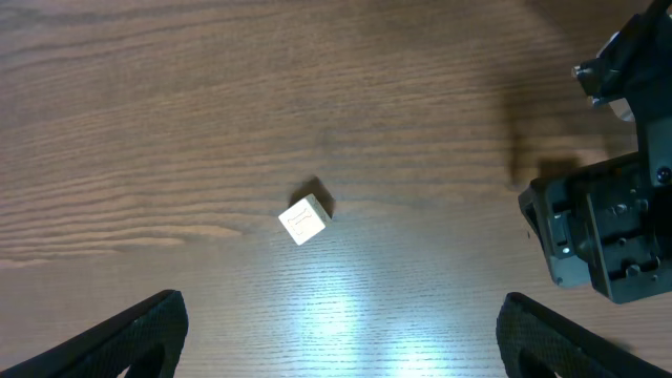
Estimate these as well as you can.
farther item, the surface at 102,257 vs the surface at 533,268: the surface at 102,257
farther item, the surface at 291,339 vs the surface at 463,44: the surface at 291,339
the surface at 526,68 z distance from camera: 10.9 in
